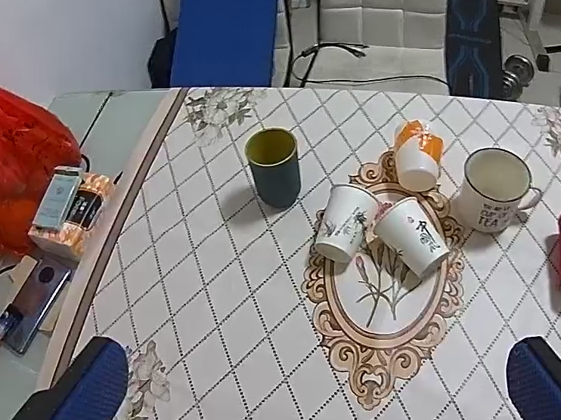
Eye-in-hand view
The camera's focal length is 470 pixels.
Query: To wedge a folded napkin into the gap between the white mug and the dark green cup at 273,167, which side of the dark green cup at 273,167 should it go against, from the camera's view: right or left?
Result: right
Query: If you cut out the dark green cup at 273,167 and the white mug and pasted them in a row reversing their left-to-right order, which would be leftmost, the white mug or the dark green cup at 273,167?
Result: the white mug
